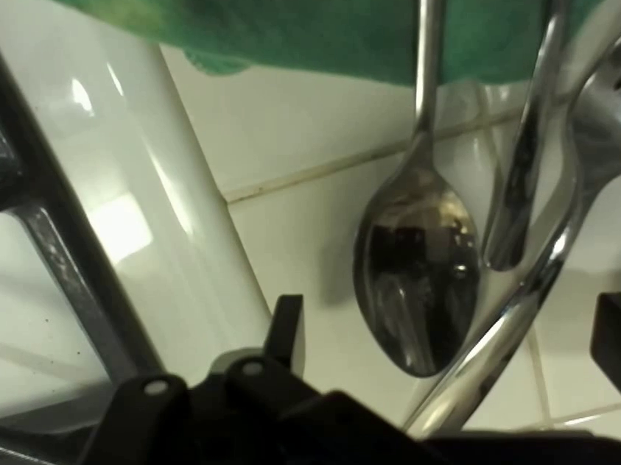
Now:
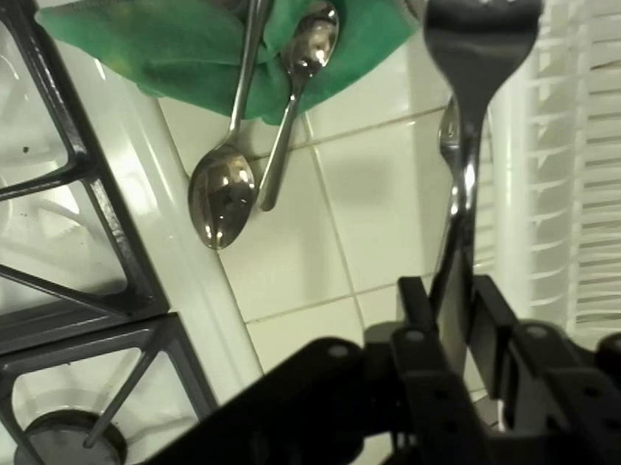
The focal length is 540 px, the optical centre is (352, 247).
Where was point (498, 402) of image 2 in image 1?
on the gripper
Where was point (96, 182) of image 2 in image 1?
[38, 216]
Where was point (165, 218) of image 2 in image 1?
[182, 284]
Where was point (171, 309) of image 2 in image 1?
hidden
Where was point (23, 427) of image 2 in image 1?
out of view
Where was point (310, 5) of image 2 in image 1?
out of view
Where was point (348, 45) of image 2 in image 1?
out of view
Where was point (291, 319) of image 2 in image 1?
out of view
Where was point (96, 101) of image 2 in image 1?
[29, 47]
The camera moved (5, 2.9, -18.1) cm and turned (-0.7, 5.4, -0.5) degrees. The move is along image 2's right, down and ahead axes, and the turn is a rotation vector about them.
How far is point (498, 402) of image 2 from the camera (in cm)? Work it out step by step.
In image 1: it moves with the camera, so can't triangulate
Depth by eye ≈ 13.7 cm
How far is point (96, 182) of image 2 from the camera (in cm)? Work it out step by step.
In image 1: (38, 216)
Lens distortion: small
Corrected for the turn = (38, 216) rotated by (0.7, -5.4, 0.5) degrees = (-34, 204)
Disparity in x = -34 − 96 = -130 px
Pixels from centre = -34 − 352 = -386 px
Depth = (focal length × move right − pixels from centre × move ahead) / disparity = (540 × 5 − (-386) × (-18.1)) / (-130) = (2700 − 6986.6) / (-130) = -4286.6 / (-130) = 33.0 cm
